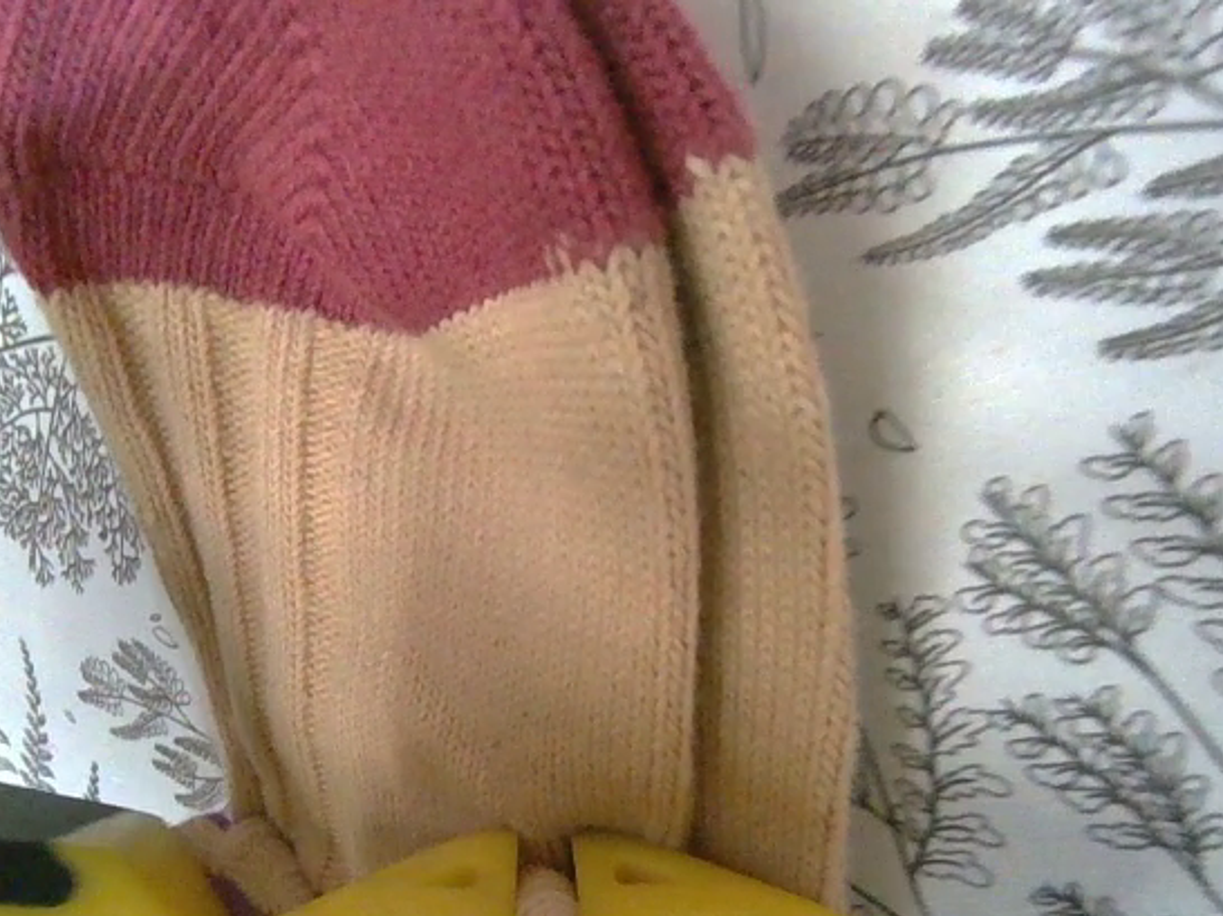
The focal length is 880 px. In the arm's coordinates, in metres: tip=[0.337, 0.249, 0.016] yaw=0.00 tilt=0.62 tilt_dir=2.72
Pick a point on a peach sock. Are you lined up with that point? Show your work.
Peach sock: pixel (484, 561)
Going straight down, the gripper lands at: (584, 835)
Gap right in the image ~ -0.007 m
Gap up in the image ~ 0.033 m
Image right, in the arm's axes = (cos(yaw), sin(yaw)) = (cos(0.00), sin(0.00)) = (1.000, 0.000)
Image up, in the arm's axes = (-sin(yaw), cos(yaw)) = (0.000, 1.000)
Move = gap right * image right + gap up * image up = -0.007 * (1.000, 0.000) + 0.033 * (0.000, 1.000) = (-0.007, 0.033) m
Goal = tip + move = (0.337, 0.249) + (-0.007, 0.033) = (0.330, 0.282) m
Length of the move = sqrt((-0.007)**2 + 0.033**2) = 0.034 m
Lined up (within 0.02 m)? 0.034 >= 0.02, so no
